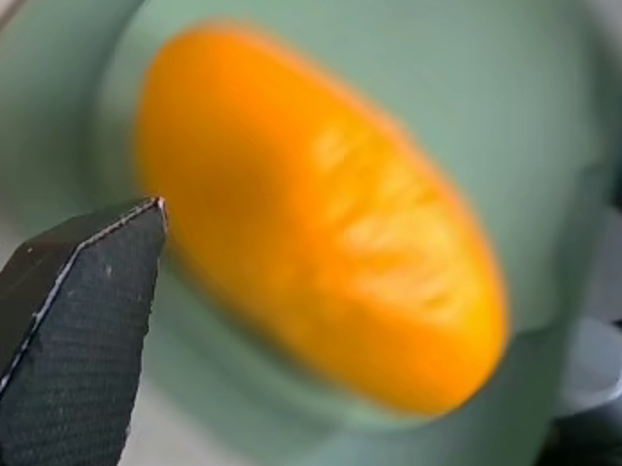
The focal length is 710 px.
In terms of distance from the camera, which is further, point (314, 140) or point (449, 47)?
point (449, 47)

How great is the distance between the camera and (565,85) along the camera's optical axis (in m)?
0.32

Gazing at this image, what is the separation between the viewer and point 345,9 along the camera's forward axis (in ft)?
0.81

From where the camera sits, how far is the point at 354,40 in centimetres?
24.5

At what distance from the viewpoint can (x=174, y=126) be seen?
14.9cm

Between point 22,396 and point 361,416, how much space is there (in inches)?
5.57

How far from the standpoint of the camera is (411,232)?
5.92 inches

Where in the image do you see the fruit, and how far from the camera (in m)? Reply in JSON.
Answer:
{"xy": [319, 219], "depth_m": 0.146}

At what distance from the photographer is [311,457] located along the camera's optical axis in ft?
0.61

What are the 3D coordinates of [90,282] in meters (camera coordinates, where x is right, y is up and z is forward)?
(-0.023, -0.005, 0.077)

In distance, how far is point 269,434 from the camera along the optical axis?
0.18 metres

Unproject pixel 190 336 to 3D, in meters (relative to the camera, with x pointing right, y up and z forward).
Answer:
(-0.029, -0.025, 0.177)

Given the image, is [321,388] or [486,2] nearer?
[321,388]

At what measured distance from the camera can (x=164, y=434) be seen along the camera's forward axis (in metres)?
0.17

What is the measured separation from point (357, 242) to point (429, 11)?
0.16 m

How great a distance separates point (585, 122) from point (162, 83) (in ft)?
0.76

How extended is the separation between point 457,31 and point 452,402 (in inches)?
6.89

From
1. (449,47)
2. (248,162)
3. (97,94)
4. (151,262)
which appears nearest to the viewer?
(151,262)
